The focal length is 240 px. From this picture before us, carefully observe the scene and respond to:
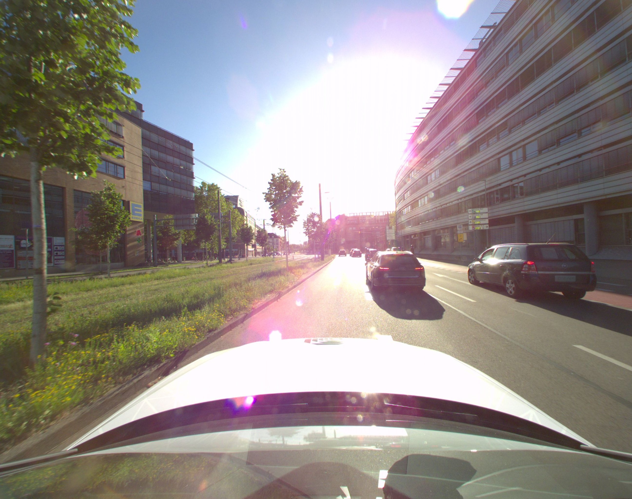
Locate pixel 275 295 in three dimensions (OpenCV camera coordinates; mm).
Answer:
(-1410, 1465, 7362)

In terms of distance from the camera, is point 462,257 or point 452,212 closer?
point 462,257

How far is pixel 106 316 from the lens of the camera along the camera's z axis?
544cm

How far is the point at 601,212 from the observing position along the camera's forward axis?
17.0 meters

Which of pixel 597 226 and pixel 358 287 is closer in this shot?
pixel 358 287

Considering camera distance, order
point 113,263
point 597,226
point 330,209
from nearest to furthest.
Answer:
point 597,226, point 113,263, point 330,209

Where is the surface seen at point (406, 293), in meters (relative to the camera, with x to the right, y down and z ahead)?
(2.94, 1.54, 8.06)

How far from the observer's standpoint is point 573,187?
17759 millimetres

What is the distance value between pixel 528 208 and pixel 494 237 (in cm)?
643

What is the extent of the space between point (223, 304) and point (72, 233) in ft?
122

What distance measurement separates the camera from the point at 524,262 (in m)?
6.60

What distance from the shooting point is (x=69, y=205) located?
2954 cm

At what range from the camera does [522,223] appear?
23.1 m

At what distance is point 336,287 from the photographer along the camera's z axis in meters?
9.54

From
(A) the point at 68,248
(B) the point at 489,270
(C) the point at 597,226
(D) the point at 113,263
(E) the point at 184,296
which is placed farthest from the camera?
(D) the point at 113,263

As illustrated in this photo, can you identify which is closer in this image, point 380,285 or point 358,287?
point 380,285

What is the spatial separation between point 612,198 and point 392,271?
20.1 meters

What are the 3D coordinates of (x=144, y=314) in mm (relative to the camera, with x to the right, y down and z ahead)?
(-4264, 1581, 5723)

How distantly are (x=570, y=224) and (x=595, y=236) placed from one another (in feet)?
7.85

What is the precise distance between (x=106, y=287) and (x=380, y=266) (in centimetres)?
1457

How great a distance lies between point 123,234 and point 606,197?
32695mm

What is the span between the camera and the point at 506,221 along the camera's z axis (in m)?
25.8

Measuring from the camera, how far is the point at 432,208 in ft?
130
